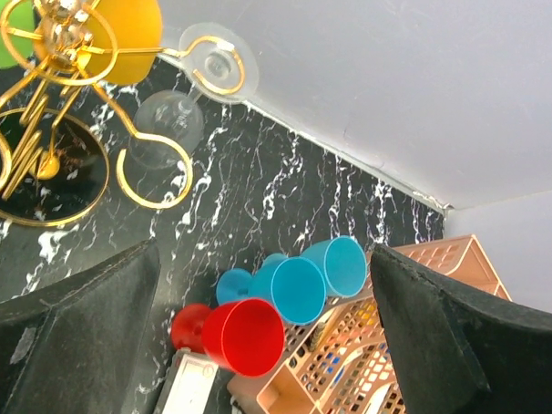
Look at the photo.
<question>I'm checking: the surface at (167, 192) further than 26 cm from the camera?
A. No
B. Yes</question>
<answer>B. Yes</answer>
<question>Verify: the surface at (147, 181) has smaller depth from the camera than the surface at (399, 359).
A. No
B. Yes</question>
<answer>A. No</answer>
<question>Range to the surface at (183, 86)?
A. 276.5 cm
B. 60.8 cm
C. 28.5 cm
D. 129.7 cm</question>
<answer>B. 60.8 cm</answer>
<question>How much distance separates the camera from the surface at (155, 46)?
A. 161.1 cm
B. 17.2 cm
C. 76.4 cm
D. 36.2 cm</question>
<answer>D. 36.2 cm</answer>
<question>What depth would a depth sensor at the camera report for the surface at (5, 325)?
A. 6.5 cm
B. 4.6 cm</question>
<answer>A. 6.5 cm</answer>
